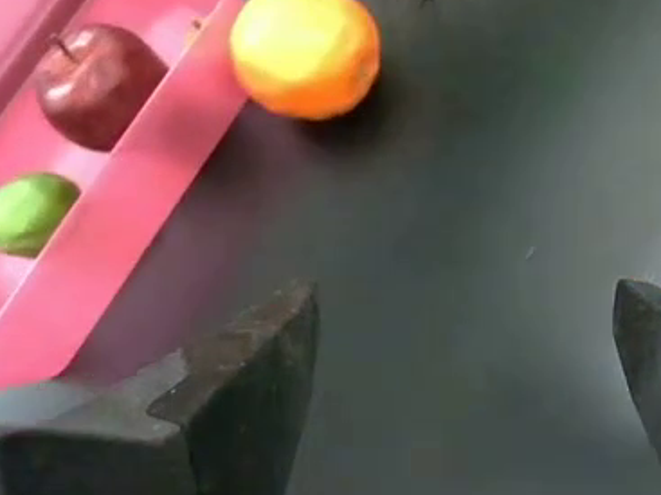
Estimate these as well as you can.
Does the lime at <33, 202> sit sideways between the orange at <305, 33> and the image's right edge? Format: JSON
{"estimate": "no"}
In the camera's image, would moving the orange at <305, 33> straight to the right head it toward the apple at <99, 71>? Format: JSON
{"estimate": "no"}
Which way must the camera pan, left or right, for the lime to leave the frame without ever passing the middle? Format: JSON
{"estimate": "right"}
